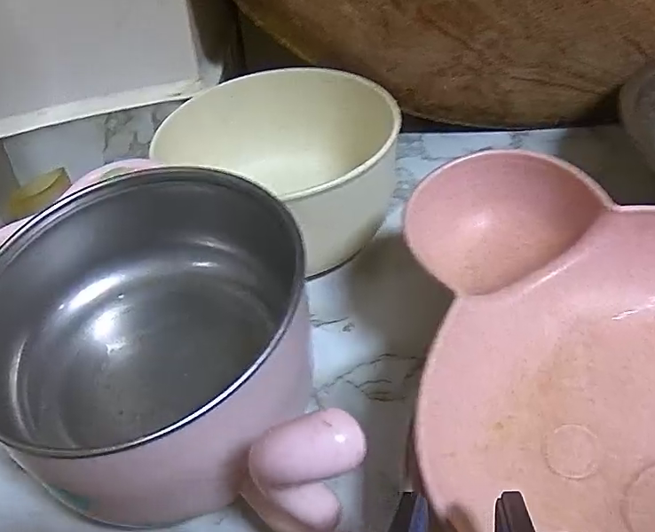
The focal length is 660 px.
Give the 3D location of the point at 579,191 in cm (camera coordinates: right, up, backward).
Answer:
(9.2, 3.0, -23.5)

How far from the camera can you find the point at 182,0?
0.311 m

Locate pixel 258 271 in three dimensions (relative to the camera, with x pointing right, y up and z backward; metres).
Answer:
(-0.025, -0.002, -0.244)

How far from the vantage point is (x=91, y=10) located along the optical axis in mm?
308

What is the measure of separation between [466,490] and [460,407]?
27 millimetres

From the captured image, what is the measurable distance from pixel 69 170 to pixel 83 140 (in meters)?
0.021

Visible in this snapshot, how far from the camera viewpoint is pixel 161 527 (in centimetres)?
22.3

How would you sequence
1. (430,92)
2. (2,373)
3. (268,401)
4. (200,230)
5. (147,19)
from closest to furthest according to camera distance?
1. (268,401)
2. (2,373)
3. (200,230)
4. (147,19)
5. (430,92)

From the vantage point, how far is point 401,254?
1.025 feet

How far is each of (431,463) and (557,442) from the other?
0.052 metres

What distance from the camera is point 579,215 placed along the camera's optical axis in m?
0.236

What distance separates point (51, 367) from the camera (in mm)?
238

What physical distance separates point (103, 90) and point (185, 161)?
2.83 inches

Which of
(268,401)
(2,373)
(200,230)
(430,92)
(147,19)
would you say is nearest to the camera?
(268,401)

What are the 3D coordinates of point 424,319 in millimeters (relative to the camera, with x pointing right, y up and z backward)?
(41, -23, -282)

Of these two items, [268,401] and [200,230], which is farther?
[200,230]

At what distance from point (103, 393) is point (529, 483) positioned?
6.23 inches

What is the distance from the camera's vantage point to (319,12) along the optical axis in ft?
1.037

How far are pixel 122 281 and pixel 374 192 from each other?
11.1cm

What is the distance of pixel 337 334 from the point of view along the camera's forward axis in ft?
0.921

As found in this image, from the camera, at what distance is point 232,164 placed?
0.352 meters

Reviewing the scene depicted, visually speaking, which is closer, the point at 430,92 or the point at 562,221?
the point at 562,221
